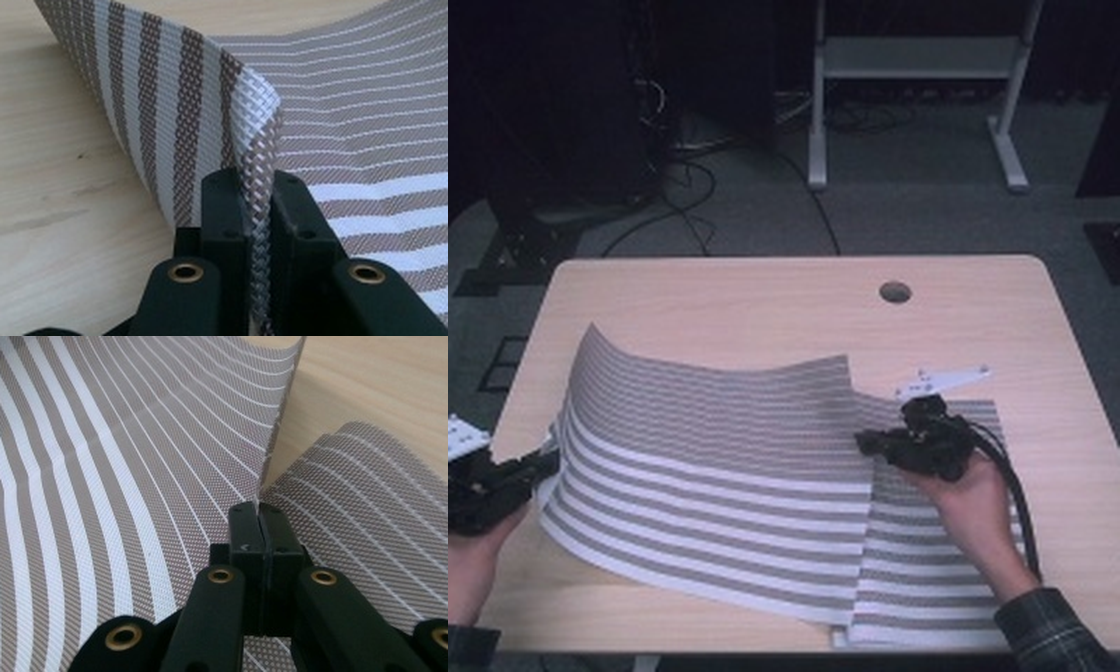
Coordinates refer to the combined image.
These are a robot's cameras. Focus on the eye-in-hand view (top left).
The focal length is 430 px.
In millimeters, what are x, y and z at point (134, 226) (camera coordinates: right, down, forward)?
(-44, 29, 211)

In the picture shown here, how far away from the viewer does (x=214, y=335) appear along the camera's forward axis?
5.9 cm

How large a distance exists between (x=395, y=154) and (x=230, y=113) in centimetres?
18.6

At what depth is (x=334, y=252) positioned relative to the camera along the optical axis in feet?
0.27

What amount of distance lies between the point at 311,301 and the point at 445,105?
29.2 centimetres

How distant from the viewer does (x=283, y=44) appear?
339 millimetres

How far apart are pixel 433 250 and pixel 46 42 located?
0.28m

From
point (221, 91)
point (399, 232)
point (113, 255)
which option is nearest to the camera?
point (221, 91)

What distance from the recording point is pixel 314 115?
29.0cm

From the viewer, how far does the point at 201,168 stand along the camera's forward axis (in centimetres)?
16.4

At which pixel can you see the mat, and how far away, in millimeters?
(433, 137), 296 millimeters

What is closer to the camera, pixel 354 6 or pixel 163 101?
pixel 163 101

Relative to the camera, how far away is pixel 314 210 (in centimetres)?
9.1

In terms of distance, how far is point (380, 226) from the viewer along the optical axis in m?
0.23

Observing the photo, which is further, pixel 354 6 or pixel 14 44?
pixel 354 6

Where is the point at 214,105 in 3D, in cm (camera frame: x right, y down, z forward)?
(-0.3, -2.1, 14.7)

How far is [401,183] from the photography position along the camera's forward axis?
0.26 meters

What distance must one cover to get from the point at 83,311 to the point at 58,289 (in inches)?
0.62
